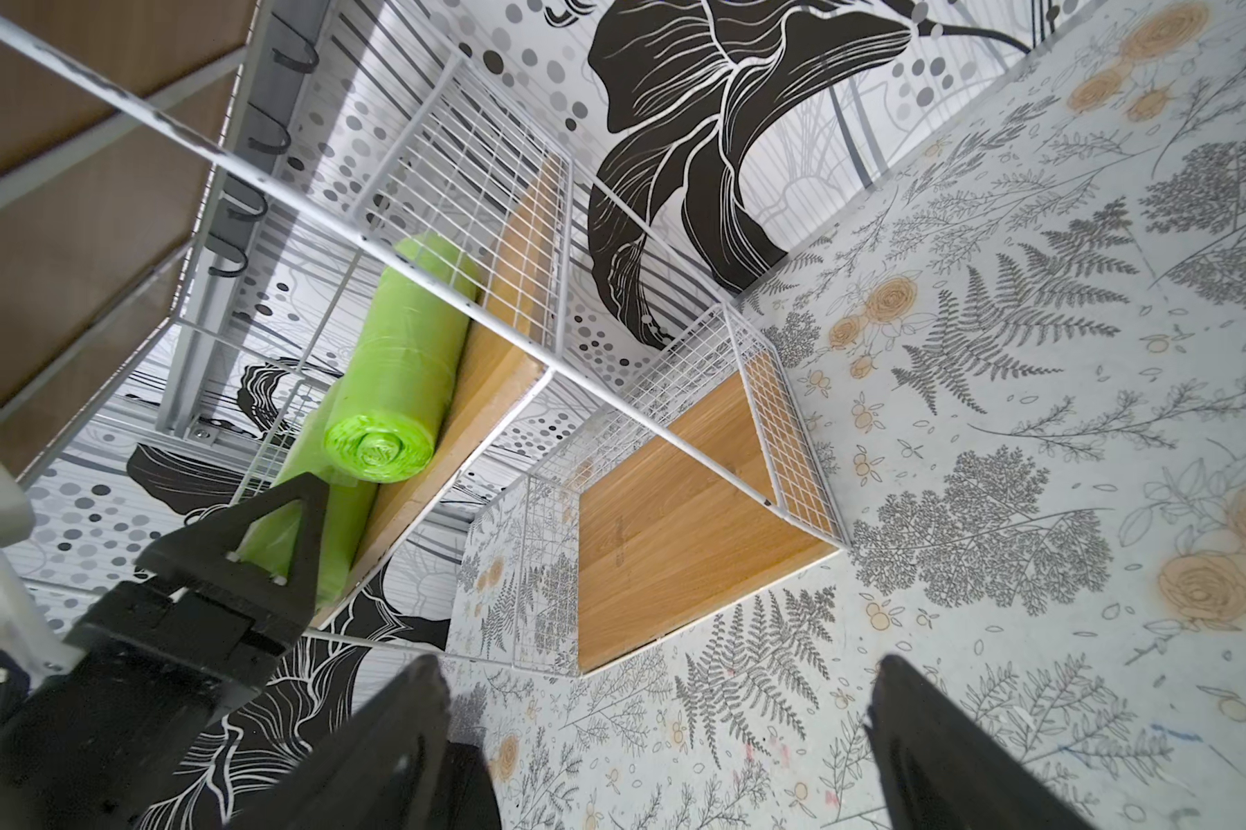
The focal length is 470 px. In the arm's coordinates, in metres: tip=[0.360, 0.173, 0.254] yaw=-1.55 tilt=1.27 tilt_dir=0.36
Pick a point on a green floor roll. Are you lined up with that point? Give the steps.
Green floor roll: pixel (399, 382)
Going straight down, the gripper lands at: (1019, 753)
Error right in the image: about -0.122 m
Error up in the image: about 0.123 m
Image right, in the arm's axes = (cos(yaw), sin(yaw)) = (cos(-1.55), sin(-1.55)) = (0.021, -1.000)
Image up, in the arm's axes = (-sin(yaw), cos(yaw)) = (1.000, 0.021)
Move = error right * image right + error up * image up = -0.122 * (0.021, -1.000) + 0.123 * (1.000, 0.021) = (0.120, 0.125) m
Goal = tip + move = (0.360, 0.173) + (0.120, 0.125) = (0.480, 0.298) m
Distance to move = sqrt(0.120^2 + 0.125^2) = 0.173 m
Lined up (within 0.02 m)? 0.173 >= 0.02, so no
